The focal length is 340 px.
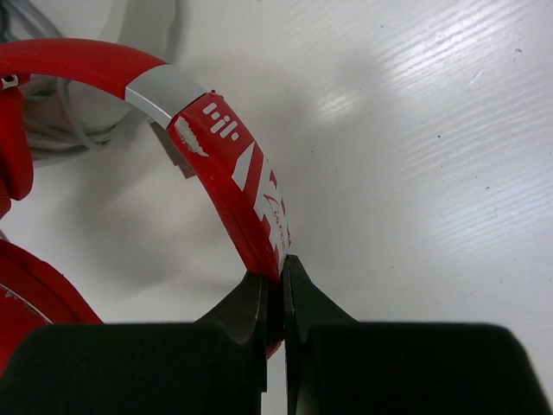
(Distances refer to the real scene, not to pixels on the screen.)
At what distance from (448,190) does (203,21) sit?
0.610 feet

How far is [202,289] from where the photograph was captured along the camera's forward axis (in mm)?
277

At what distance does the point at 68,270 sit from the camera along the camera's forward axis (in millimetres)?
304

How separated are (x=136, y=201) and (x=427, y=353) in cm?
26.6

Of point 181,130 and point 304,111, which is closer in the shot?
point 181,130

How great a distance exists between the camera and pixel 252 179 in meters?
0.108

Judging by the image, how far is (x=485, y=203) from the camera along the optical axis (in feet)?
0.682

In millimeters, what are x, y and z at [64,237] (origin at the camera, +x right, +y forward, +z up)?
(-190, 293, -22)

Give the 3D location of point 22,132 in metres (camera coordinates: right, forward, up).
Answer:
(-0.103, 0.132, 0.031)

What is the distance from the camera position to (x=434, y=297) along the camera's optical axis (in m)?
0.235

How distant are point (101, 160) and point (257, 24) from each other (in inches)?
6.08

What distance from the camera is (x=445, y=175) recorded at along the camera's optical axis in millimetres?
208

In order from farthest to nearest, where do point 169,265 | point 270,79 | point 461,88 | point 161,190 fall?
point 169,265 > point 161,190 > point 270,79 > point 461,88

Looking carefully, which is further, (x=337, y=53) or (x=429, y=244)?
(x=429, y=244)

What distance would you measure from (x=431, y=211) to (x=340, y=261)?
0.069 meters

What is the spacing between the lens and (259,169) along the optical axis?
11.4 centimetres

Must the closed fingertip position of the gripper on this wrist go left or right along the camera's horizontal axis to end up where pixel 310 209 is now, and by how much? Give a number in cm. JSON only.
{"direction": "right", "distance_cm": 2.2}

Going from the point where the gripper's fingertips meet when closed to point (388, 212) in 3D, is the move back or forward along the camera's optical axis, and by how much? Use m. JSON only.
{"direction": "forward", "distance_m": 0.074}

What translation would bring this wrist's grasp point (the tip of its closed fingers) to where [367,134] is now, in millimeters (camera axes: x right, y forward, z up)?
(55, 62, 69)

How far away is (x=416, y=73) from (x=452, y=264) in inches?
4.86

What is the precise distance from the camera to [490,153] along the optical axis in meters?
0.198

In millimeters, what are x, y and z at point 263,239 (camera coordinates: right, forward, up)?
(-6, 108, -9)

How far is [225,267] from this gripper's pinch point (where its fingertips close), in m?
0.126

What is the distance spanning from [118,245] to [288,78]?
19.3 cm

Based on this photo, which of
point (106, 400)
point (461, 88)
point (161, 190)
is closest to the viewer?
point (106, 400)

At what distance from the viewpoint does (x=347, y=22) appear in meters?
0.193

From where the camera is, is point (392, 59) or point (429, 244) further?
point (429, 244)
